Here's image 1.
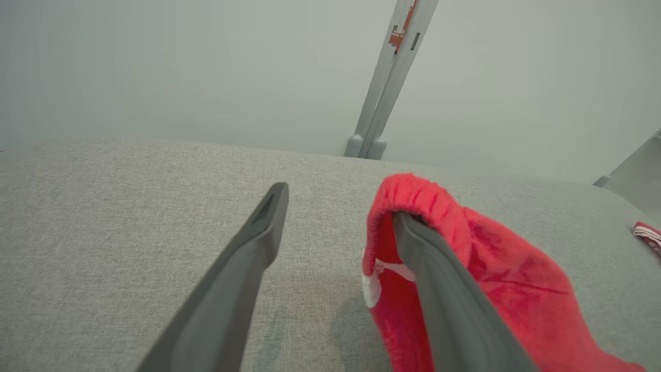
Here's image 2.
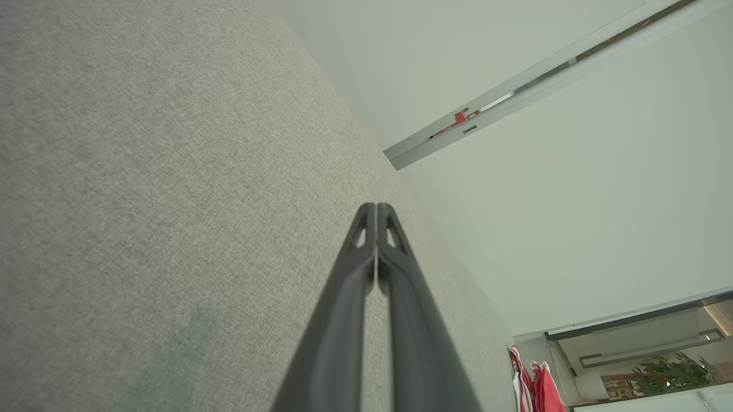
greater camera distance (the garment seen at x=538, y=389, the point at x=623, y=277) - The point at x=623, y=277.
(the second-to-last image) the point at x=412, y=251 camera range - 81 millimeters.
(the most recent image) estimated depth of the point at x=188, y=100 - 186 millimeters.
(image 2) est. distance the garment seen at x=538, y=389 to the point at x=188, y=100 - 714 millimeters.
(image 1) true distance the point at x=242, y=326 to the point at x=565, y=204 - 520 millimeters.
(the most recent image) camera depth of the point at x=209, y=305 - 149 millimeters.
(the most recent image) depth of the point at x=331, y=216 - 258 millimeters.
